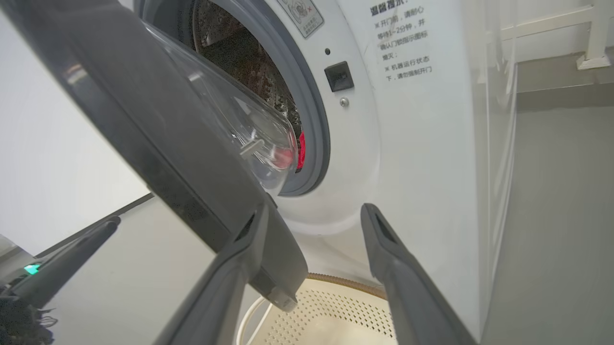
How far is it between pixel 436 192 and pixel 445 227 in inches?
1.82

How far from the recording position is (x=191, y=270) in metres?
0.916

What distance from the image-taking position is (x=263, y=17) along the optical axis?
0.682ft

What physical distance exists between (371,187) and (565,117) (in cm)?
88.3

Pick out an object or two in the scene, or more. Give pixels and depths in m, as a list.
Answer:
- front-loading washing machine (422, 143): 0.184 m

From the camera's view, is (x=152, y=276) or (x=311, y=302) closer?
(x=311, y=302)

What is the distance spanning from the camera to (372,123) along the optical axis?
21.7 centimetres

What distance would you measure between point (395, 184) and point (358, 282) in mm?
256

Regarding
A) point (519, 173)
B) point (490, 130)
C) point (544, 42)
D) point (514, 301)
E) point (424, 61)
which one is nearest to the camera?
point (424, 61)

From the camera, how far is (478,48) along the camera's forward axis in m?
0.146

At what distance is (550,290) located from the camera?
40.2 centimetres

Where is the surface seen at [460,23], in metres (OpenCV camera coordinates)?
(0.085, -0.093, 0.125)

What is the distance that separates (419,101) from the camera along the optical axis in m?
0.163

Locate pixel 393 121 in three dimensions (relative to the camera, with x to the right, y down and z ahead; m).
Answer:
(0.069, -0.056, 0.185)

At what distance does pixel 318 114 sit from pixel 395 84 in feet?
0.321

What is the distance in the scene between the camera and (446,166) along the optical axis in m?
0.185

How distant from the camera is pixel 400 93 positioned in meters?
0.167

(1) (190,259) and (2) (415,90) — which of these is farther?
(1) (190,259)
